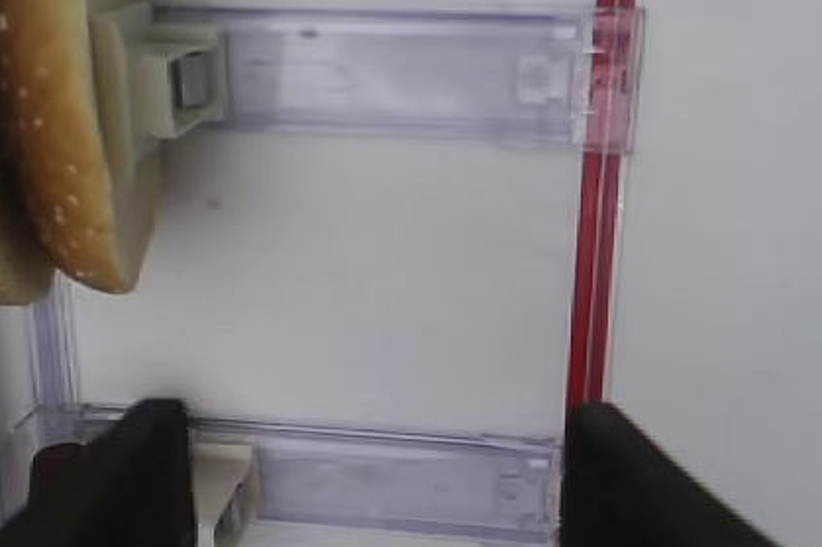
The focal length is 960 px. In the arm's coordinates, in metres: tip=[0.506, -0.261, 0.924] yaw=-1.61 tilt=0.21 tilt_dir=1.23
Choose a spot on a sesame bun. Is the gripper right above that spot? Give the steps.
Sesame bun: at (4, 95)
Spot straight below the gripper: (486, 159)
Error right in the picture ≈ -0.092 m
Error up in the picture ≈ 0.029 m
Picture right, in the arm's axes = (cos(yaw), sin(yaw)) = (cos(-1.61), sin(-1.61)) = (-0.039, -0.999)
Picture up, in the arm's axes = (-sin(yaw), cos(yaw)) = (0.999, -0.039)
Move = error right · picture right + error up · picture up = -0.092 · (-0.039, -0.999) + 0.029 · (0.999, -0.039) = (0.033, 0.091) m
New position = tip + move = (0.506, -0.261) + (0.033, 0.091) = (0.539, -0.170) m
Length of the move = √(0.033² + 0.091²) = 0.097 m
Lined up (within 0.02 m)? 0.097 ≥ 0.02, so no
